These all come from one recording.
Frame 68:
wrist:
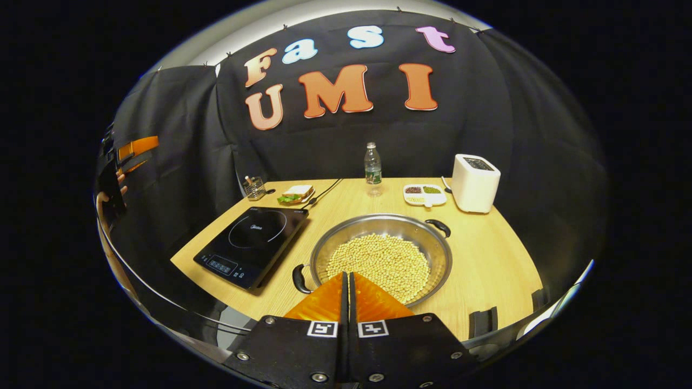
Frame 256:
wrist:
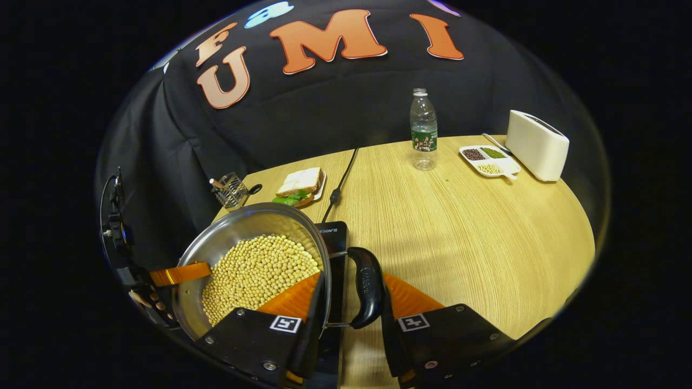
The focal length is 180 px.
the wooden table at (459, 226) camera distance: 24 centimetres.
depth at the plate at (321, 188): 39 centimetres.
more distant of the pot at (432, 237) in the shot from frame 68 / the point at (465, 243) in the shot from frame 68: The point at (465, 243) in the shot from frame 68.
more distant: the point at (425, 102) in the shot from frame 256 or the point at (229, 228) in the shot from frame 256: The point at (425, 102) in the shot from frame 256.
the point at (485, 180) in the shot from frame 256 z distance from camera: 30 centimetres.
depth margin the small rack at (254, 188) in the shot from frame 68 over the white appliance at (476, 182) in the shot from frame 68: 29 centimetres.
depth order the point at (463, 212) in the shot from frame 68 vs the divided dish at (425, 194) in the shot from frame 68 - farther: The divided dish at (425, 194) in the shot from frame 68.
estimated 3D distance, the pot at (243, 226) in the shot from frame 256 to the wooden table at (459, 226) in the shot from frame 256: 34 centimetres.
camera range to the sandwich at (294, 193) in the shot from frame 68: 64 centimetres.
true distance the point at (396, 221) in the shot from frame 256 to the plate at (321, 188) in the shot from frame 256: 19 centimetres.
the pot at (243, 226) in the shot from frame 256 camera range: 21 centimetres.
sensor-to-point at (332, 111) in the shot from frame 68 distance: 70 centimetres.
